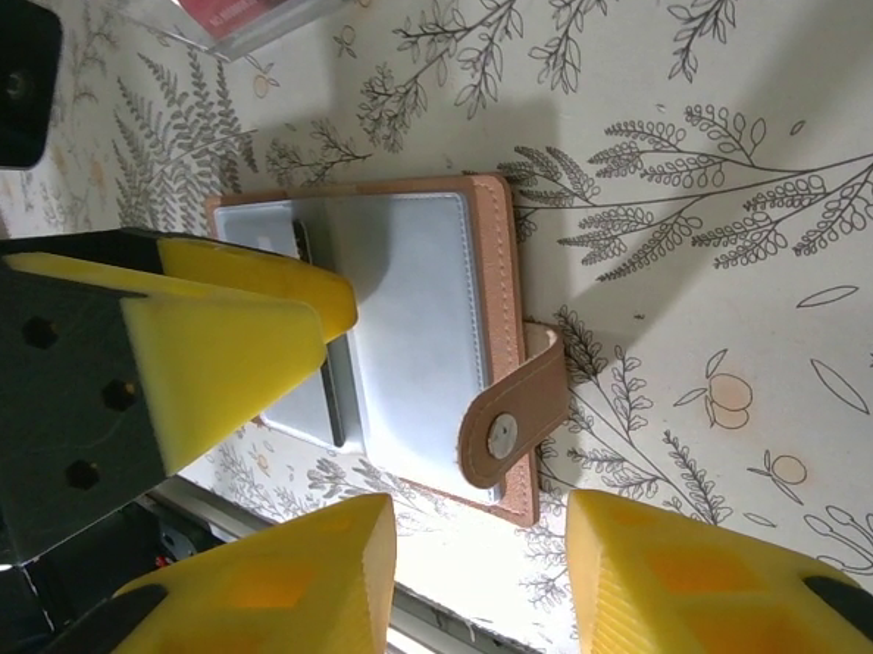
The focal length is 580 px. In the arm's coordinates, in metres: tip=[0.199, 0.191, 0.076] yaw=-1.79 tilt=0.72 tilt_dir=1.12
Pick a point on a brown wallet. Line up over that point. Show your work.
Brown wallet: at (404, 287)
Going straight down, the gripper lands at: (650, 385)
Gap right in the picture ≈ -0.074 m
Gap up in the picture ≈ 0.016 m
Picture right, in the arm's axes = (cos(yaw), sin(yaw)) = (cos(-1.79), sin(-1.79)) = (-0.217, -0.976)
Picture up, in the arm's axes = (-sin(yaw), cos(yaw)) = (0.976, -0.217)
Move = gap right × picture right + gap up × picture up = -0.074 × (-0.217, -0.976) + 0.016 × (0.976, -0.217) = (0.032, 0.069) m
Goal = tip + move = (0.199, 0.191) + (0.032, 0.069) = (0.231, 0.260) m
Length of the move = √(0.032² + 0.069²) = 0.076 m
Lined up before moving (within 0.02 m)? 0.076 ≥ 0.02, so no
